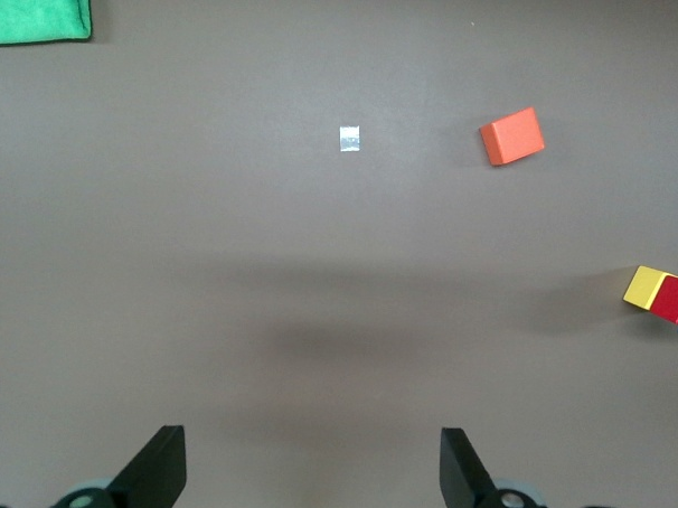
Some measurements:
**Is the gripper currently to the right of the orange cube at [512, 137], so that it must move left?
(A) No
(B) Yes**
A

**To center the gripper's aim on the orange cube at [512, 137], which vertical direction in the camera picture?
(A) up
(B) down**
A

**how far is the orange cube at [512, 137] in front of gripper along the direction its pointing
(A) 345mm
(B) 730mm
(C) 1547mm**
A

